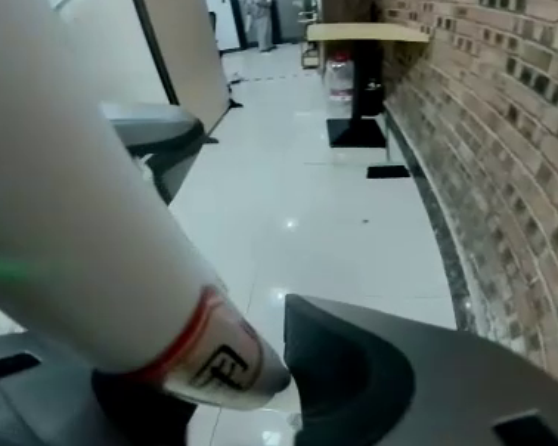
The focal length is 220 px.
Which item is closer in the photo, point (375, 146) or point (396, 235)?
point (396, 235)

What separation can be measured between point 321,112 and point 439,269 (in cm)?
145.4

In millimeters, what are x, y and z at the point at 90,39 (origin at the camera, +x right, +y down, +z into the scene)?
(-1232, -1169, 844)

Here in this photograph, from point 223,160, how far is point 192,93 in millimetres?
553

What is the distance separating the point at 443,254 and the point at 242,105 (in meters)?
1.996

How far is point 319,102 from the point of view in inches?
72.84

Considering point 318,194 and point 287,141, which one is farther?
point 287,141

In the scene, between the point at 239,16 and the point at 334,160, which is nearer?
the point at 334,160

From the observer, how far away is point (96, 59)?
970mm

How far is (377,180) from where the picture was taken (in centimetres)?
115.6

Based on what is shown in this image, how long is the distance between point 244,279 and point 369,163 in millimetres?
958

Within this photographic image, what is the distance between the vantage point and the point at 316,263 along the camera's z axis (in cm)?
90.3

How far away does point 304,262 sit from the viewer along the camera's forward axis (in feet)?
2.997

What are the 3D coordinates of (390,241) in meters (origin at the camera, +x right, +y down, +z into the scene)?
(0.479, 0.088, 0.929)

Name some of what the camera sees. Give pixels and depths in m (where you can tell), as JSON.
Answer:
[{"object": "table", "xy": [368, 36], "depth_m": 0.794}, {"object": "red ring", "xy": [185, 344]}, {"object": "leaning board", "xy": [166, 16], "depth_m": 0.894}]

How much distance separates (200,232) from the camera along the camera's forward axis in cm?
104.8

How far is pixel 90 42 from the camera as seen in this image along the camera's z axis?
86.3 cm

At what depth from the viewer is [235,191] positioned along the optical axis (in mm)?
1209
